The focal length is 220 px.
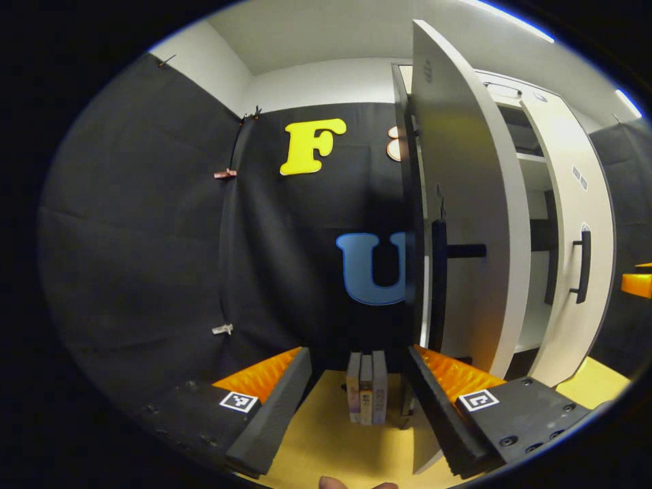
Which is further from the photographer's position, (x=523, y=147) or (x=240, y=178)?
(x=240, y=178)

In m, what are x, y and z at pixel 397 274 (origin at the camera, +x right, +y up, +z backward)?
(0.269, -0.128, -0.781)

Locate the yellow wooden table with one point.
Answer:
(332,445)

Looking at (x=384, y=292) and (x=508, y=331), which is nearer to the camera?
(x=508, y=331)

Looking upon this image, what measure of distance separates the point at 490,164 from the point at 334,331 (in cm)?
86.0

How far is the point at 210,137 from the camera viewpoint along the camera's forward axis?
2.398 feet

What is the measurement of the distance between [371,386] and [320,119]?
115.7 centimetres

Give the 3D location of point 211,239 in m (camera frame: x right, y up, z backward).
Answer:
(-0.461, 0.024, -0.785)

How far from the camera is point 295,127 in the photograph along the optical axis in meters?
0.865

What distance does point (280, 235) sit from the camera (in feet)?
2.803

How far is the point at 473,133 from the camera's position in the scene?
0.117 m

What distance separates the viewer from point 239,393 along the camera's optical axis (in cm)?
7.3

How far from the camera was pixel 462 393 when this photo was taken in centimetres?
6.4

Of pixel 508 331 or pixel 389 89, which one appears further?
pixel 389 89

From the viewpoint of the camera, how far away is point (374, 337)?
79.0cm

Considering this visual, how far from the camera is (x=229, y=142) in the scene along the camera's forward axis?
84.7cm

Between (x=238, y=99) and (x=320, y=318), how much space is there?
4.446 feet

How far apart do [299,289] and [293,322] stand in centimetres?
16.3
